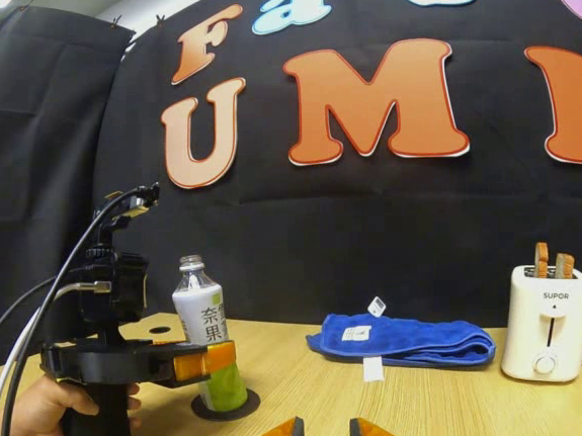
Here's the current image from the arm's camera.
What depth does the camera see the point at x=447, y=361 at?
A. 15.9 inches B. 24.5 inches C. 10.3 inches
A.

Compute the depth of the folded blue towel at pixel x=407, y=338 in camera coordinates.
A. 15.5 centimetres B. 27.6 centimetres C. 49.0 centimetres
C.

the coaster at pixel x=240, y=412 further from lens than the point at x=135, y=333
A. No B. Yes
A.

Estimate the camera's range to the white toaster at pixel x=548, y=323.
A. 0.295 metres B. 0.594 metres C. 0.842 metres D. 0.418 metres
A.

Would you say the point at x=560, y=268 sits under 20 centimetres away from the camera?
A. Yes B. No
B.

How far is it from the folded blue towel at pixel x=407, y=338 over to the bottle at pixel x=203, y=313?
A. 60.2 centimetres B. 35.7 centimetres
B.

